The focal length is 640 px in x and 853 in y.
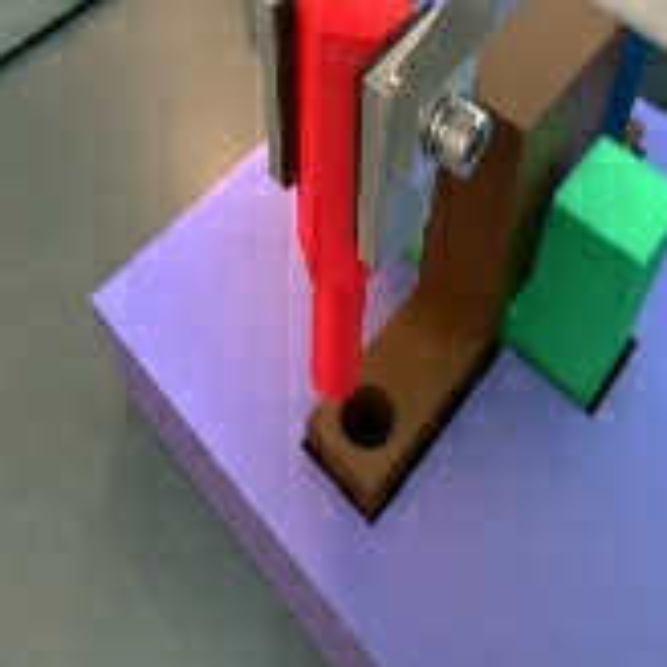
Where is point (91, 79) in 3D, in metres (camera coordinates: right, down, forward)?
(-0.158, -0.125, 0.406)

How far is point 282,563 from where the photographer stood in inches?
8.49

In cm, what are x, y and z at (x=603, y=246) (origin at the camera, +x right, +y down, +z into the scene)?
(7.9, -1.9, 18.8)

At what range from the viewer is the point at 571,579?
19.5 cm

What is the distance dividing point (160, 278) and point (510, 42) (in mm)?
147

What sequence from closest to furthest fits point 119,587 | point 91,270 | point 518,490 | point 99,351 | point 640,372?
point 518,490 → point 640,372 → point 119,587 → point 99,351 → point 91,270

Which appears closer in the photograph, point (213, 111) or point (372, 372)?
point (372, 372)

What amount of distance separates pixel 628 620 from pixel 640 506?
1.17 inches

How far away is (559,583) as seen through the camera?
0.195 m

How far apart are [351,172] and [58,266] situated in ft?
0.798

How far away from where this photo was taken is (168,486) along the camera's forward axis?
0.891 ft

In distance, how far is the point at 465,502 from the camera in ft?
0.681

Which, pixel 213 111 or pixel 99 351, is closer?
pixel 99 351

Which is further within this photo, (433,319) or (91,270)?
(91,270)

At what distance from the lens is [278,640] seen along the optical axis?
241mm

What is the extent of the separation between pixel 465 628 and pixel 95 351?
203 mm

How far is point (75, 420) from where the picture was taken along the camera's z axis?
28.8cm

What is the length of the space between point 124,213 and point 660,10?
0.321m

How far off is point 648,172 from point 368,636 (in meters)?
0.137

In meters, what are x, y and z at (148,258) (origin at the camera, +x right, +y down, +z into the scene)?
(-0.077, -0.023, 0.260)

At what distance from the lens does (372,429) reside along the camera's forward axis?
230 mm

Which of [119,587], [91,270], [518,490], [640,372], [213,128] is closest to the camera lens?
[518,490]

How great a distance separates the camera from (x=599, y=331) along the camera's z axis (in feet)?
0.669
